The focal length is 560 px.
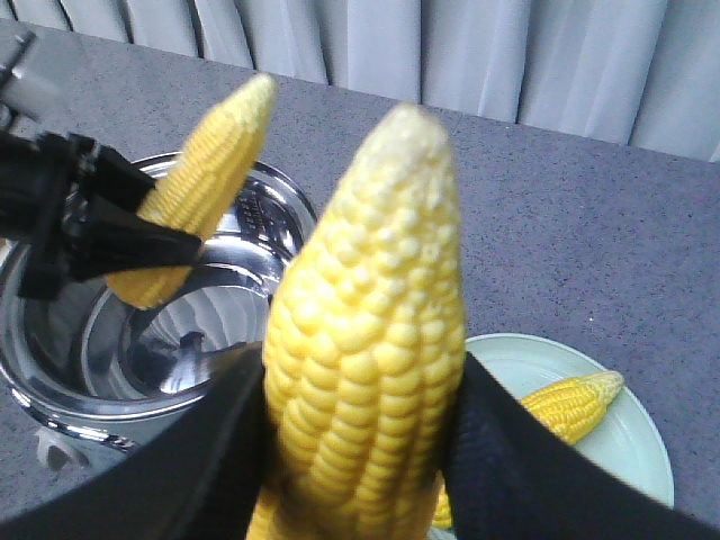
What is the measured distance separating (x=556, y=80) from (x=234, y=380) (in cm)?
65.6

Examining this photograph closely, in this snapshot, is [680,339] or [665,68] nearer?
[680,339]

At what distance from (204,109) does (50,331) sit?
0.41m

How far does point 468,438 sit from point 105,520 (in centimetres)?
5.7

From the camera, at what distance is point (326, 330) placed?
0.306 ft

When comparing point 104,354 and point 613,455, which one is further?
point 104,354

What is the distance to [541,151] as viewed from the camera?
661mm

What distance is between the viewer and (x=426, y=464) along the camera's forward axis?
0.10 m

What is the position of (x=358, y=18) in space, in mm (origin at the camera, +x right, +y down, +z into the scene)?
(-1, -281, 675)

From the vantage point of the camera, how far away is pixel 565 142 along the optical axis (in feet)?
2.20

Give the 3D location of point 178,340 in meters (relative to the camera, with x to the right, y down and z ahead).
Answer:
(-0.161, 0.080, 0.497)

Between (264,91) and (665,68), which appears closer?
(264,91)

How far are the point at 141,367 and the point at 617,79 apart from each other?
1.852ft

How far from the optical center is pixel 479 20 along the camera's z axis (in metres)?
0.63

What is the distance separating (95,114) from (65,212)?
19.79 inches

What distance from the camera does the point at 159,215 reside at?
14.11 inches

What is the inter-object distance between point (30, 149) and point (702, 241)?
57.9 cm

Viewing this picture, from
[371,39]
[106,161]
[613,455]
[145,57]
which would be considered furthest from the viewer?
[145,57]

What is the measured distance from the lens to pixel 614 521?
0.203 feet

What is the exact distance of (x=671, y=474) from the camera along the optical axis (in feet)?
1.32

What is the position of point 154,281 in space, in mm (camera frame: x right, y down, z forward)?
(-130, 20, 355)

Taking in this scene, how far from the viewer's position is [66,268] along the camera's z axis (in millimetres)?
305

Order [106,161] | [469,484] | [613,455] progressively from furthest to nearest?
[613,455] > [106,161] > [469,484]
